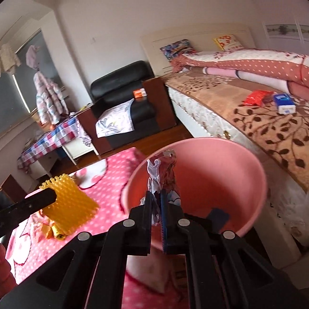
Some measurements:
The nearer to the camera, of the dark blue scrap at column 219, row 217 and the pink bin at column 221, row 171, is the pink bin.
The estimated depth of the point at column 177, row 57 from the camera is 129.8 cm.
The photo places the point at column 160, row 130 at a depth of 148.3 cm.
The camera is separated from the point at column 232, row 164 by 25.9 cm.
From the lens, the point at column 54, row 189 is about 14.9 cm away.
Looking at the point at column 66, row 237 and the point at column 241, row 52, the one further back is the point at column 241, row 52.
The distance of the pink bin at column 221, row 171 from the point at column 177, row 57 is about 147.3 cm.
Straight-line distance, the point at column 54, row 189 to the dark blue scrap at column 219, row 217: 38.9 cm.
